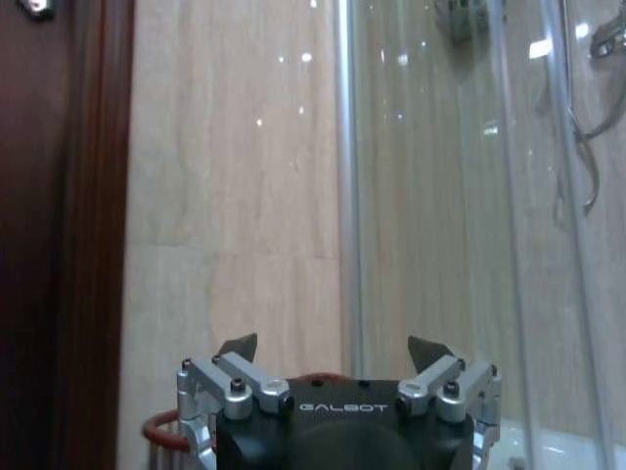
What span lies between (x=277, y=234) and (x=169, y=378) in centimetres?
30.1

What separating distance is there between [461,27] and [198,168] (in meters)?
0.60

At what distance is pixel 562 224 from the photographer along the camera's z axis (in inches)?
21.95

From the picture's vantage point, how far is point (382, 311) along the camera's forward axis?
770 mm

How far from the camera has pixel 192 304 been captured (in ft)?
1.86

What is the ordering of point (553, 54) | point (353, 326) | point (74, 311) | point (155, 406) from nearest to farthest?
point (74, 311) < point (155, 406) < point (553, 54) < point (353, 326)

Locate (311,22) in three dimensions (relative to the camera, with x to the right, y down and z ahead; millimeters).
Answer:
(-24, -427, 856)

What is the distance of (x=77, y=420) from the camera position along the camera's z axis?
43.5 cm

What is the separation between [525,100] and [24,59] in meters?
0.88

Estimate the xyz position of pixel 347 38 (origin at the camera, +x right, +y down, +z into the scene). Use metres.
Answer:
(0.077, -0.416, 0.906)

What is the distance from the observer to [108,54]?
1.644 feet

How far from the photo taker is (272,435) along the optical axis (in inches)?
4.65

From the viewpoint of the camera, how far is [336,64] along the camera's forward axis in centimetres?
90.4

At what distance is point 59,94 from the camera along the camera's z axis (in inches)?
21.17

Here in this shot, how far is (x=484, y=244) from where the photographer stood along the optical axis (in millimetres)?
621

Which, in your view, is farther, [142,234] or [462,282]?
[462,282]

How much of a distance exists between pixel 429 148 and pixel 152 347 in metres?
0.63

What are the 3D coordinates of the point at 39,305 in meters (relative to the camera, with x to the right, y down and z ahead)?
(-0.441, 0.084, 0.493)

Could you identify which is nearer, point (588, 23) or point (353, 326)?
point (353, 326)

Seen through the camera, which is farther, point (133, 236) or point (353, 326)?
point (353, 326)

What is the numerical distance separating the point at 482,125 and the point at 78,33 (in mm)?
742

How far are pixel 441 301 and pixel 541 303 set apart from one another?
0.573ft

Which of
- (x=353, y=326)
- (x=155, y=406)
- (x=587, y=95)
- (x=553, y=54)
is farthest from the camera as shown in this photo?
(x=587, y=95)
